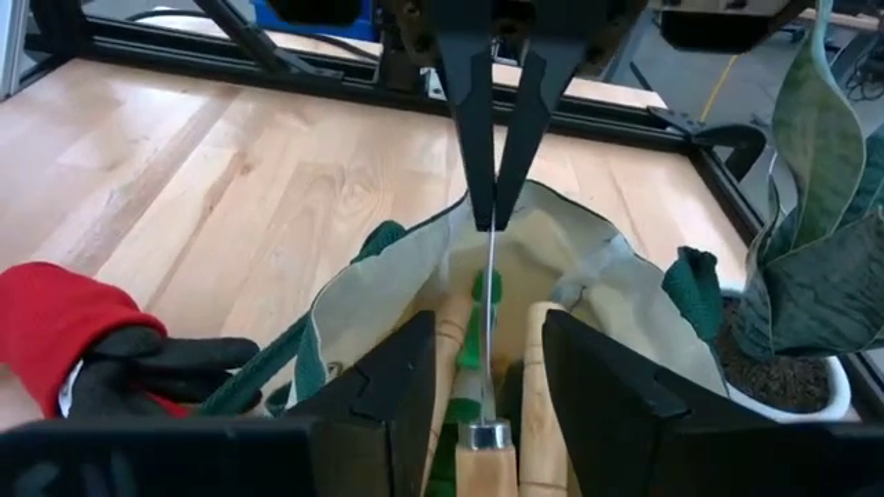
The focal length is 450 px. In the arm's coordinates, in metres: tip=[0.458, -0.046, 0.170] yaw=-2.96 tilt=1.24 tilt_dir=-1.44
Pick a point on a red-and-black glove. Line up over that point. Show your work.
Red-and-black glove: at (75, 326)
Spot straight below the gripper: below the picture
Error right in the picture ≈ -0.169 m
Error up in the picture ≈ 0.066 m
Picture right, in the arm's axes = (cos(yaw), sin(yaw)) = (cos(-2.96), sin(-2.96)) = (-0.984, -0.181)
Picture up, in the arm's axes = (-sin(yaw), cos(yaw)) = (0.181, -0.984)
Move = error right × picture right + error up × picture up = -0.169 × (-0.984, -0.181) + 0.066 × (0.181, -0.984) = (0.178, -0.034) m
New position = tip + move = (0.458, -0.046) + (0.178, -0.034) = (0.636, -0.080) m
Distance to move = √(0.178² + (-0.034)²) = 0.181 m
Lined up before moving (within 0.02 m)? 0.181 ≥ 0.02, so no
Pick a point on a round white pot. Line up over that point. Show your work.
Round white pot: at (843, 392)
Spot straight below the gripper: below the picture
Error right in the picture ≈ 0.215 m
Error up in the picture ≈ 0.059 m
Picture right, in the arm's axes = (cos(yaw), sin(yaw)) = (cos(-2.96), sin(-2.96)) = (-0.984, -0.181)
Picture up, in the arm's axes = (-sin(yaw), cos(yaw)) = (0.181, -0.984)
Move = error right × picture right + error up × picture up = 0.215 × (-0.984, -0.181) + 0.059 × (0.181, -0.984) = (-0.201, -0.097) m
New position = tip + move = (0.458, -0.046) + (-0.201, -0.097) = (0.257, -0.143) m
Distance to move = √((-0.201)² + (-0.097)²) = 0.223 m
Lined up before moving (within 0.02 m)? 0.223 ≥ 0.02, so no
